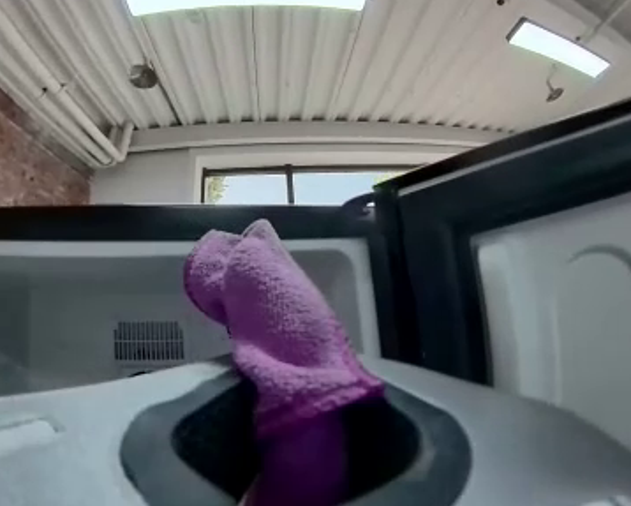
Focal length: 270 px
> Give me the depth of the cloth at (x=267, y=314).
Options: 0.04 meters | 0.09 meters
0.09 meters
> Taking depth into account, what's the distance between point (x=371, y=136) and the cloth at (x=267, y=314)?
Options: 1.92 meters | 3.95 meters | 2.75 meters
2.75 meters
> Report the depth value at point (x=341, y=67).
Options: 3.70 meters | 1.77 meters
1.77 meters
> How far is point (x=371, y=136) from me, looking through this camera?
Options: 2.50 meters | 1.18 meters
2.50 meters
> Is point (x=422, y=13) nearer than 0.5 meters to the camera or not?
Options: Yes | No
No
